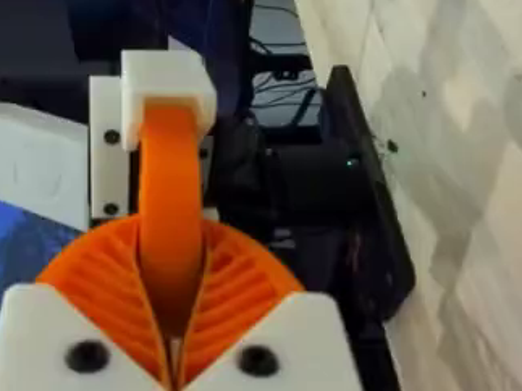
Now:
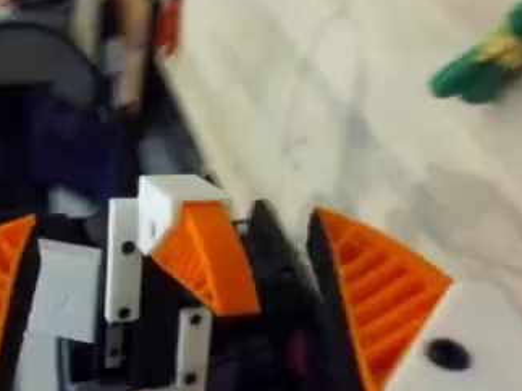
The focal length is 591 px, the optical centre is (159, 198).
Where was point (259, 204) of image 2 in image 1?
[338, 71]
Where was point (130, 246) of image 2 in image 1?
[113, 136]
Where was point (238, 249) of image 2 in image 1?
[196, 166]
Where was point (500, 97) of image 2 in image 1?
out of view
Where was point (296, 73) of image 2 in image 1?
out of view
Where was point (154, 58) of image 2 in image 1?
out of view
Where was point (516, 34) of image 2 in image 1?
out of view
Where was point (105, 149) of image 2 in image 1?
out of view
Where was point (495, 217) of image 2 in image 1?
out of view
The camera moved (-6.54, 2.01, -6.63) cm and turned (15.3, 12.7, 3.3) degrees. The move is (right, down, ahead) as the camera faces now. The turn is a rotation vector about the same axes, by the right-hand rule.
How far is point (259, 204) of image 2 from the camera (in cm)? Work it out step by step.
Match in image 1: (338, 71)
Lens distortion: small
Corrected for the turn = (338, 71) rotated by (-15.3, -12.7, -3.3) degrees = (196, 227)
Shift in x = 196 - 259 = -63 px
Pixels from centre = 196 - 159 = 37 px
Depth = (focal length * move right - pixels from centre * move ahead) / shift = (591 * (-6.54) - 37 * (-6.63)) / (-63) = (-3865.14 - (-245.31)) / (-63) = -3619.83 / (-63) = 57.5 cm
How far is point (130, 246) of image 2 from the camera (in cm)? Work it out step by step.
Match in image 1: (113, 136)
Lens distortion: small
Corrected for the turn = (113, 136) rotated by (-15.3, -12.7, -3.3) degrees = (-24, 303)
Shift in x = -24 - 130 = -154 px
Pixels from centre = -24 - 159 = -183 px
Depth = (focal length * move right - pixels from centre * move ahead) / shift = (591 * (-6.54) - (-183) * (-6.63)) / (-154) = (-3865.14 - 1213.29) / (-154) = -5078.43 / (-154) = 33.0 cm
